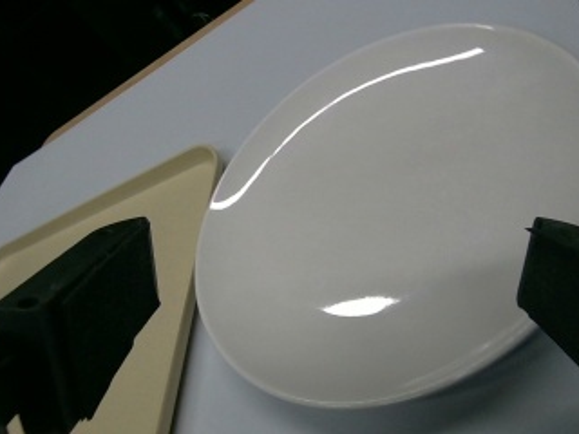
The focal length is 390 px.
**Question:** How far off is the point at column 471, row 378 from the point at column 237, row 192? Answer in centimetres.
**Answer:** about 16.4 cm

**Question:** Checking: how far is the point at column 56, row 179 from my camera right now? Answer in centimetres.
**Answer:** about 52.2 cm

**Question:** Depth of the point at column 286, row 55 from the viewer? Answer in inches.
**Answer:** about 13.9 in

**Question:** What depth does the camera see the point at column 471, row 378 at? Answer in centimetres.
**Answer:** about 13.9 cm

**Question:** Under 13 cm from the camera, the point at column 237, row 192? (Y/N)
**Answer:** N

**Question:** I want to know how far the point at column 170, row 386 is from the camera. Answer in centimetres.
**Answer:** about 20.2 cm

